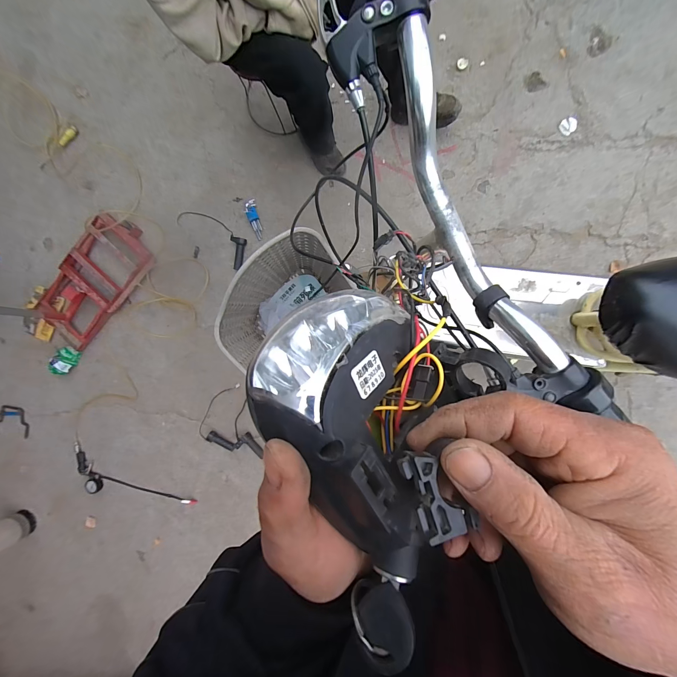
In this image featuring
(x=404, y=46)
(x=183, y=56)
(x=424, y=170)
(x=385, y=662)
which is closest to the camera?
(x=385, y=662)

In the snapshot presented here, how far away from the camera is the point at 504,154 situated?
1.143 metres

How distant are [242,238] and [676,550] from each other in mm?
1380

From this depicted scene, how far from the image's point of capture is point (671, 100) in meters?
1.066

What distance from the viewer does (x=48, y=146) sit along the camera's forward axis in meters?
1.381

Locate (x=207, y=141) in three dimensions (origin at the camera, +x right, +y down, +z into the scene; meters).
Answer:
(-0.574, -0.866, 1.299)

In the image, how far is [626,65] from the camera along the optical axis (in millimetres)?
1081

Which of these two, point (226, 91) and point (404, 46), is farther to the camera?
point (226, 91)

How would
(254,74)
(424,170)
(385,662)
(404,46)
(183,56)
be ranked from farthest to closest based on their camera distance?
(183,56) > (254,74) > (424,170) > (404,46) > (385,662)

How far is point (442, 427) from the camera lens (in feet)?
0.425

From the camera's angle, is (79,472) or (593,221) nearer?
(593,221)

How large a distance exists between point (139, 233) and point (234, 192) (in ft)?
1.563

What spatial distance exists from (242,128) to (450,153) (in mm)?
874

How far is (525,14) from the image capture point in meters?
1.120

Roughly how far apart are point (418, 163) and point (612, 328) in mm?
484

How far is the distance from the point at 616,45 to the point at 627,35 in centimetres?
4.3

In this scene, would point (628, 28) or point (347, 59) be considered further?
point (628, 28)

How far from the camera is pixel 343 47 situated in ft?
0.727

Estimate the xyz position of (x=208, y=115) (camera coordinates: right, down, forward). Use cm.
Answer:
(-56.5, -96.6, 128.3)

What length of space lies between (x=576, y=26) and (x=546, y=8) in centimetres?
13.5

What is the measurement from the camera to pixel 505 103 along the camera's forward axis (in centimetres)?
114.4

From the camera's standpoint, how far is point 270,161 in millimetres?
1255

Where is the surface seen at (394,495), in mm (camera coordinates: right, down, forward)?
(24, 68, 129)
